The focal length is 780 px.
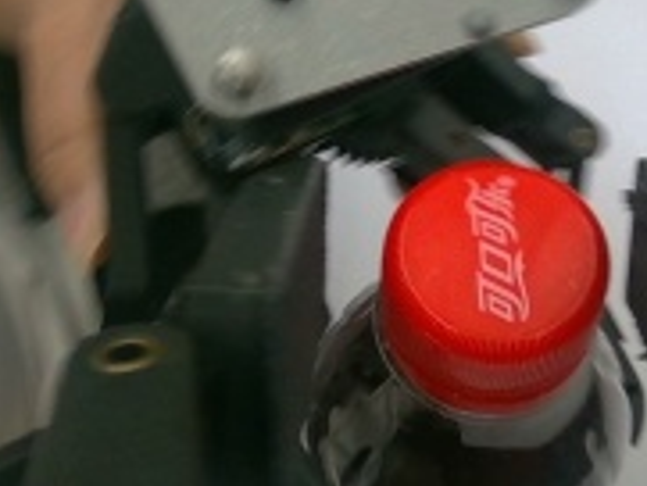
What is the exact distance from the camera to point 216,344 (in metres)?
0.075

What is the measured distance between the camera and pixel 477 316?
0.086 meters

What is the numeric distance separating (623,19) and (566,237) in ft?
1.131

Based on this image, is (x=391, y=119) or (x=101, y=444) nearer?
(x=101, y=444)

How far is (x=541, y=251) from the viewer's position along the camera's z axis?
9.1cm

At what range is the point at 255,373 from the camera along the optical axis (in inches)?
2.96

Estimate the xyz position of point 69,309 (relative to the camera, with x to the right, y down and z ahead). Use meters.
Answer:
(-0.114, 0.029, 0.373)

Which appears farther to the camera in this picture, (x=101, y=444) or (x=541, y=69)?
(x=541, y=69)

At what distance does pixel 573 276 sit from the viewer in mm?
89

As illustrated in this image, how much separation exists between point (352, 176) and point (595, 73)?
0.136 meters

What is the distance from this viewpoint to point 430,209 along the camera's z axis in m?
0.095

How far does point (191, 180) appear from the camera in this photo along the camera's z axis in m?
0.175

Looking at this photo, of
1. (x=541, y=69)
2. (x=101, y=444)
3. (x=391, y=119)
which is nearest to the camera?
(x=101, y=444)

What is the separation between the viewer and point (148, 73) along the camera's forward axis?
0.563 feet

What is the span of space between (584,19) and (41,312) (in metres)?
0.304

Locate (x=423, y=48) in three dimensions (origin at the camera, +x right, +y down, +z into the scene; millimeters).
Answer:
(17, -34, 130)

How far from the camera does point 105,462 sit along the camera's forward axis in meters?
0.059

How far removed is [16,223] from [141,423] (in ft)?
1.285

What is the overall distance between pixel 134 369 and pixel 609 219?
298mm

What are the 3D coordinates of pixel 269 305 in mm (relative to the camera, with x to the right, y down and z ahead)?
(-5, 6, 73)

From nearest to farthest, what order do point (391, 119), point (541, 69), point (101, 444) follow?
point (101, 444), point (391, 119), point (541, 69)
